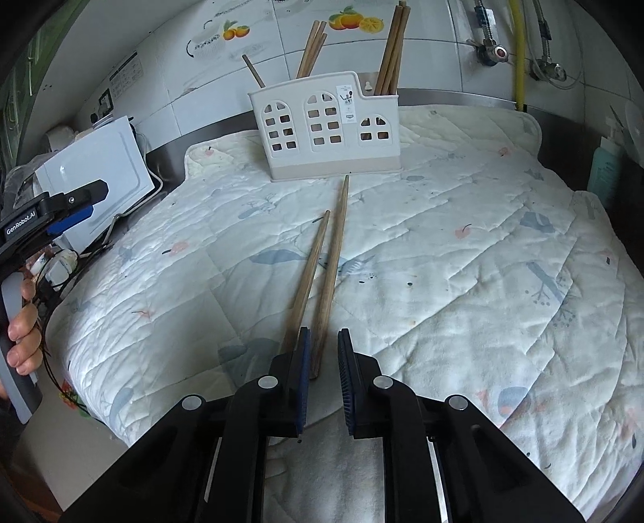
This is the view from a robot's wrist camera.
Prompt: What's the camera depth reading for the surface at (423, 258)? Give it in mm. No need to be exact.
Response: 168 mm

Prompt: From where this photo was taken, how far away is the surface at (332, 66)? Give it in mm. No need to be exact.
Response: 345 mm

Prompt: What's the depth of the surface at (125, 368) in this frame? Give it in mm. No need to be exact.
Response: 136 mm

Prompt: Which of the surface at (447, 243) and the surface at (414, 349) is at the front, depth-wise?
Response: The surface at (414, 349)

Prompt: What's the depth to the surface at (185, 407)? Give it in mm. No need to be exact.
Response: 62 mm

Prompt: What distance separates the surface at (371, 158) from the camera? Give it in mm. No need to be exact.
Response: 296 mm

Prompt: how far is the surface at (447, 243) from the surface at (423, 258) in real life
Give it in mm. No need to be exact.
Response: 29 mm

